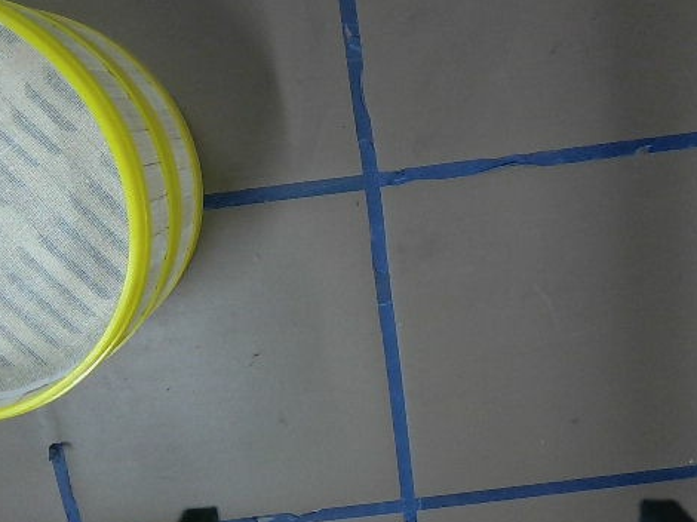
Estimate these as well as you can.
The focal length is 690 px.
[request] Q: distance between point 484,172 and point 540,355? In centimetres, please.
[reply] roughly 13.4 centimetres
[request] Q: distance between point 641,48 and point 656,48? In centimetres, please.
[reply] roughly 0.9 centimetres
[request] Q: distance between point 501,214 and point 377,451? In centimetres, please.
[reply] roughly 19.1 centimetres
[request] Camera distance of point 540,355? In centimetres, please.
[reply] roughly 47.5 centimetres
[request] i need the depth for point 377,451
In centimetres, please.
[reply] roughly 49.4 centimetres
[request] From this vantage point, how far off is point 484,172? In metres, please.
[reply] roughly 0.449 metres
